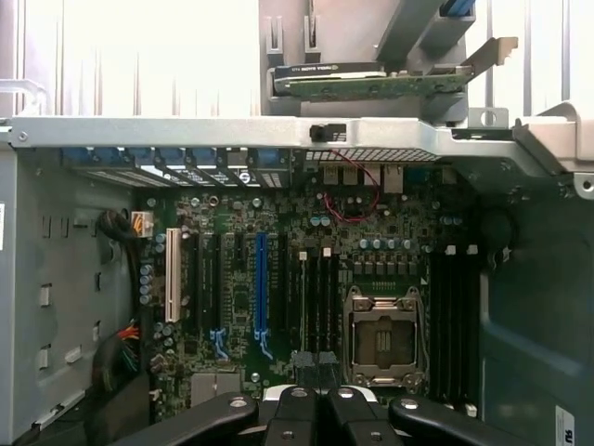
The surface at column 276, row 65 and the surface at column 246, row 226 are 15.8 centimeters apart.
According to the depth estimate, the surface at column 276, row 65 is 35.2 centimeters from the camera.
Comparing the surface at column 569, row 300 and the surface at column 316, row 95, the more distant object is the surface at column 316, row 95.
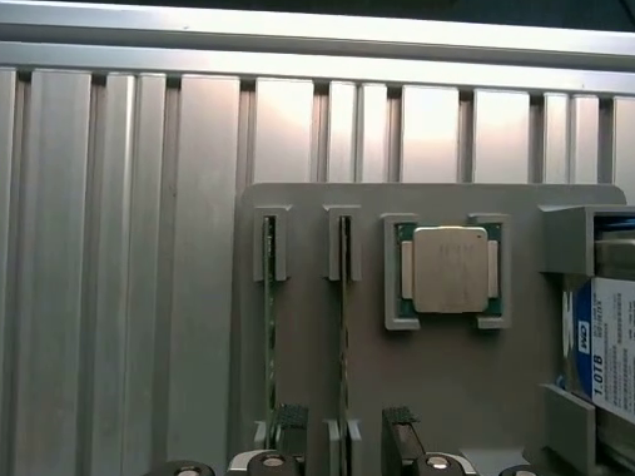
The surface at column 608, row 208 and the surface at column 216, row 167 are 19.4 centimeters apart.
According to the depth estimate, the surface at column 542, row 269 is 26.2 centimeters from the camera.
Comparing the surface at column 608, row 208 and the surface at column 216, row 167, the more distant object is the surface at column 216, row 167.
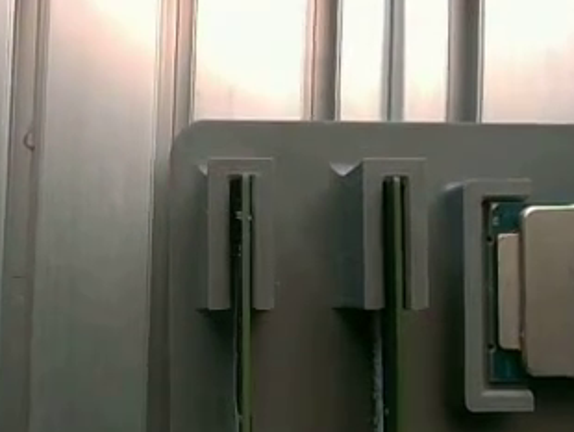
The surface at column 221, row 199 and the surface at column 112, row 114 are 4.8 centimeters apart.
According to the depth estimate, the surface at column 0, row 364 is 18.5 centimeters from the camera.
